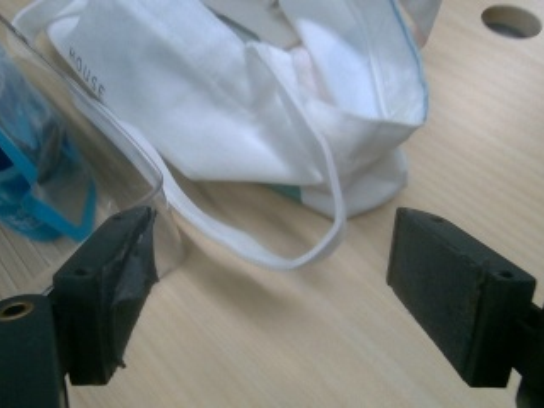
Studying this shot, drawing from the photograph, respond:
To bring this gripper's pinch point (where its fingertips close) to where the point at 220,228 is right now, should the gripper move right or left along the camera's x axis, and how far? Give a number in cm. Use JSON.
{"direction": "left", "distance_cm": 2.5}

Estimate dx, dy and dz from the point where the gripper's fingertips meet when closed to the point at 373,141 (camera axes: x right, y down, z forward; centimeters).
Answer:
(5.2, -3.8, 7.9)

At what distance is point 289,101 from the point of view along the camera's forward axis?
0.651 feet

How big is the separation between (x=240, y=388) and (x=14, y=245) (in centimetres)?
16.4

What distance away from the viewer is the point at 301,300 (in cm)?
21.1

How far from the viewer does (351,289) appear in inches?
8.50

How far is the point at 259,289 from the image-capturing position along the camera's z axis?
0.21 meters

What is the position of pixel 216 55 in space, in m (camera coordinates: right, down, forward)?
(-0.031, -0.083, 0.203)

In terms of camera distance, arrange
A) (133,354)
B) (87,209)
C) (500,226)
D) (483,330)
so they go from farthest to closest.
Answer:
(500,226), (87,209), (133,354), (483,330)

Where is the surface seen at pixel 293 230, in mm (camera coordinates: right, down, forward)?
(13, 16, 233)

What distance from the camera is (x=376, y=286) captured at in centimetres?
21.7

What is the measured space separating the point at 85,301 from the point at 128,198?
0.19 metres

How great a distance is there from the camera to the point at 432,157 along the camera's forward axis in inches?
10.50

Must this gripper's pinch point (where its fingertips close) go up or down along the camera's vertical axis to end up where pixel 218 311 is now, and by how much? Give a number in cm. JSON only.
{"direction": "down", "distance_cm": 5.4}

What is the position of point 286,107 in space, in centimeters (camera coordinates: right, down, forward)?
(0.7, -5.2, 20.2)

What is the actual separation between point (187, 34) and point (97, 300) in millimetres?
180

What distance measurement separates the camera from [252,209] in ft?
0.78

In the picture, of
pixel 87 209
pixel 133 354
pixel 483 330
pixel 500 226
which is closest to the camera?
pixel 483 330

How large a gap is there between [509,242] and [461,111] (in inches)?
4.21

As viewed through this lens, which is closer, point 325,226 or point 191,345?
point 191,345

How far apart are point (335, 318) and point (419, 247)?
12.7 cm

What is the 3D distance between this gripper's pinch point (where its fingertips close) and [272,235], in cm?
11.8

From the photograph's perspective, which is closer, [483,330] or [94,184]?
[483,330]

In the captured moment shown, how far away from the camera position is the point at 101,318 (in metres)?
0.07

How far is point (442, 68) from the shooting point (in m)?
0.31

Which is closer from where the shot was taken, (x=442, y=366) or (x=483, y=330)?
(x=483, y=330)

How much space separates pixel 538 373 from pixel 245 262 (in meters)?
0.17
